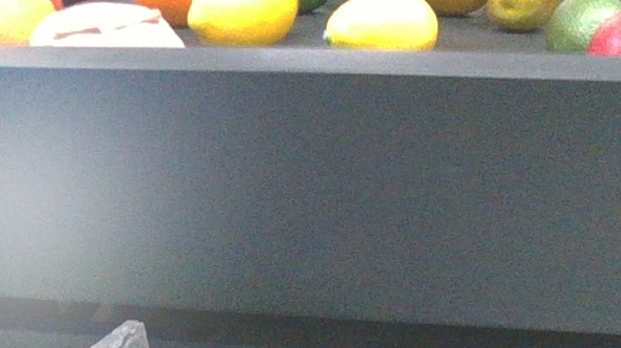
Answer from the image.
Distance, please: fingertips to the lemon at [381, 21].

0.345 m.

